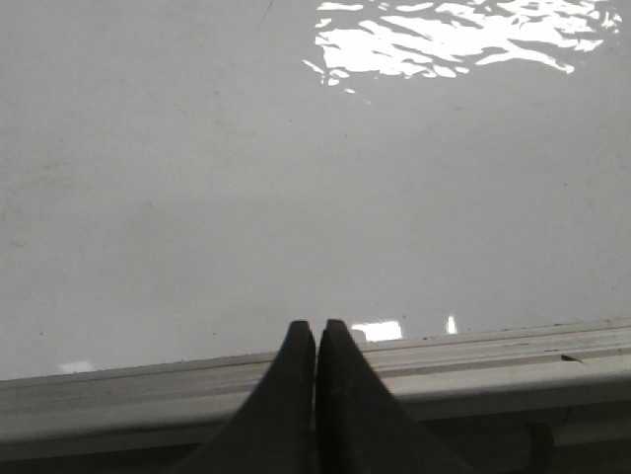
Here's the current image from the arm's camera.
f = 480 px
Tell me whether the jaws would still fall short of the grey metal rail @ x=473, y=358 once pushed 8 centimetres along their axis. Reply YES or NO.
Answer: NO
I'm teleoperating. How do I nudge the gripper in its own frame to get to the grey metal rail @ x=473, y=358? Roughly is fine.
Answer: The fingertips will meet the grey metal rail @ x=473, y=358 after a gripper-frame move of 5 centimetres right, 3 centimetres down and 4 centimetres forward.
